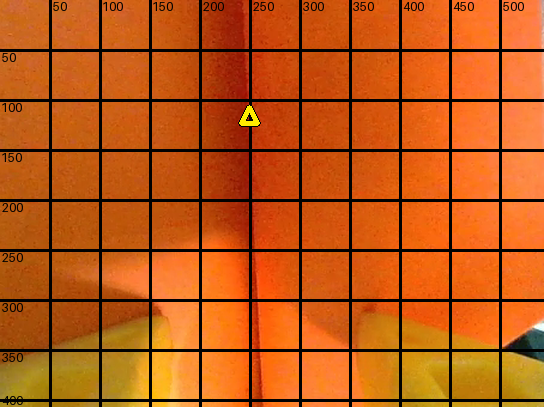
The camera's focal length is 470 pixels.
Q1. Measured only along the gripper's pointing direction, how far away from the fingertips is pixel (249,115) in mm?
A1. 24 millimetres

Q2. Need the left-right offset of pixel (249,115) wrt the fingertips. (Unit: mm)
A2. left by 3 millimetres

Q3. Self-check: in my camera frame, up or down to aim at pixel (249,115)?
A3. up

